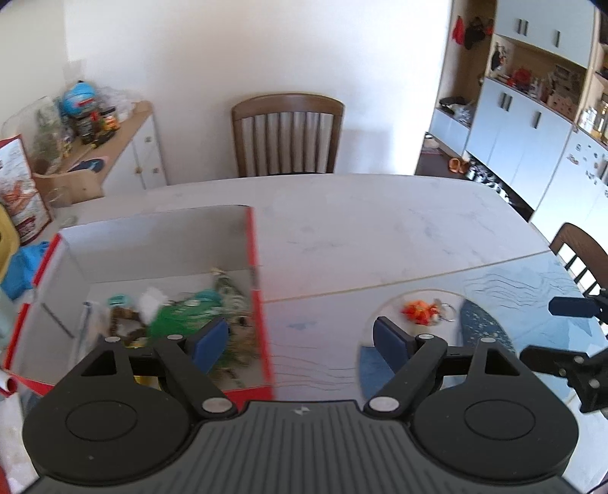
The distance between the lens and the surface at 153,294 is 329 mm.
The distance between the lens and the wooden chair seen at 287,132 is 1123 mm.
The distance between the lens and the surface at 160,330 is 235 mm.
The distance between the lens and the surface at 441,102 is 2519 mm.
